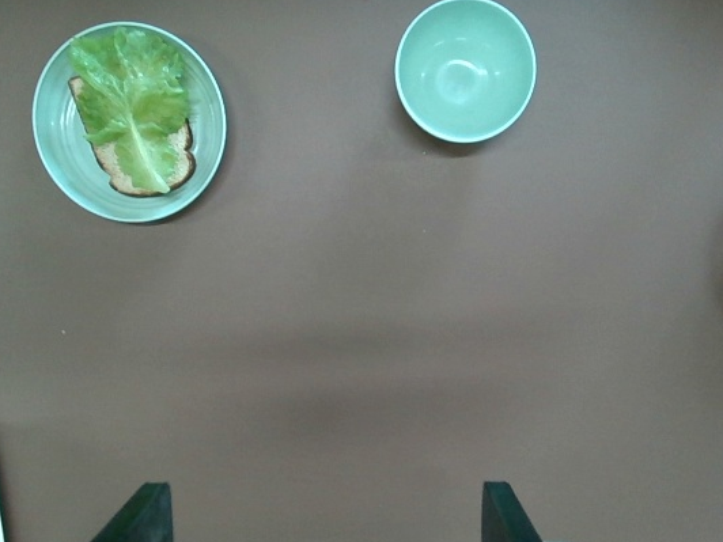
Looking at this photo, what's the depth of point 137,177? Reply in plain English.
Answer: The z-distance from the camera to point 137,177 is 0.529 m.
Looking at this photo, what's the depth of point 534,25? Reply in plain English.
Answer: The z-distance from the camera to point 534,25 is 0.555 m.
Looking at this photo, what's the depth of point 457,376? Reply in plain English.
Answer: The z-distance from the camera to point 457,376 is 0.584 m.
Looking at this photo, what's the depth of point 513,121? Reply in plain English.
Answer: The z-distance from the camera to point 513,121 is 0.511 m.
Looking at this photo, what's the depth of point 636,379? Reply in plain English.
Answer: The z-distance from the camera to point 636,379 is 0.582 m.
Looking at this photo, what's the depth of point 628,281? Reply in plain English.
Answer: The z-distance from the camera to point 628,281 is 0.574 m.
